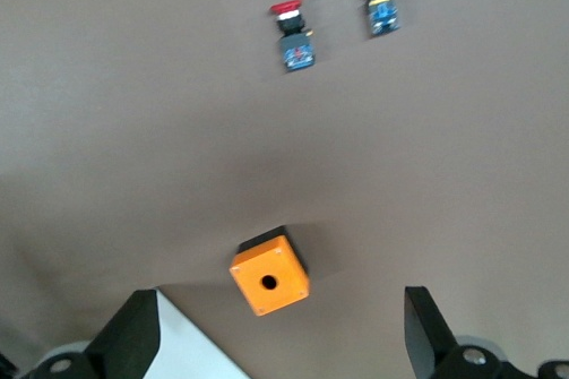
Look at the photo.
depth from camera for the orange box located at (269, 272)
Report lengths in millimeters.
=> 541
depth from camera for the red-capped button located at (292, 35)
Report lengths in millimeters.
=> 511
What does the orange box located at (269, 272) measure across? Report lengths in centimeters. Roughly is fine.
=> 8
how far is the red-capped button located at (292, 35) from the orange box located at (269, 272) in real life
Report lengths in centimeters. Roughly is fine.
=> 29
